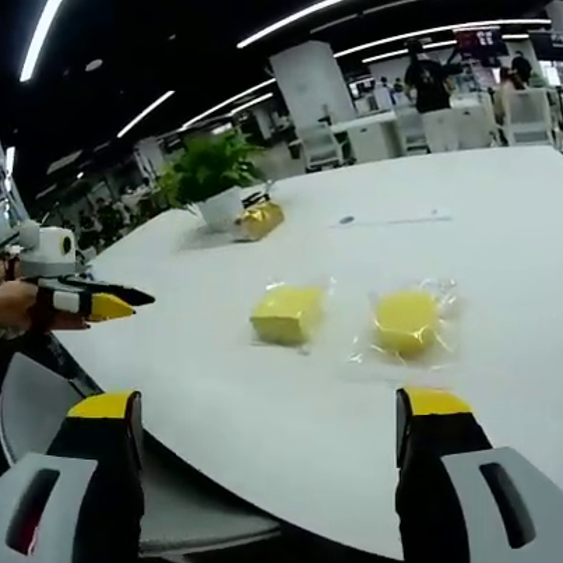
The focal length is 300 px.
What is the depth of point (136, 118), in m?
4.744
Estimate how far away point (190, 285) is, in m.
0.693
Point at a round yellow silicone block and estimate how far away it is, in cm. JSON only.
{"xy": [407, 315], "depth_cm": 29.7}
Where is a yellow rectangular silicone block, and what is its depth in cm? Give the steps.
Location: (285, 317)
Endpoints: (252, 315), (322, 315)
Apparent size = 322 - 252 = 70 px
Physical size ≈ 9.7 cm
Distance from the camera = focal length × physical size / apparent size = 300 × 9.7 / 70 = 41.6 cm
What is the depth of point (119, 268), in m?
1.157
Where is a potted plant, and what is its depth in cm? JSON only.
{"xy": [214, 168], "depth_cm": 87.6}
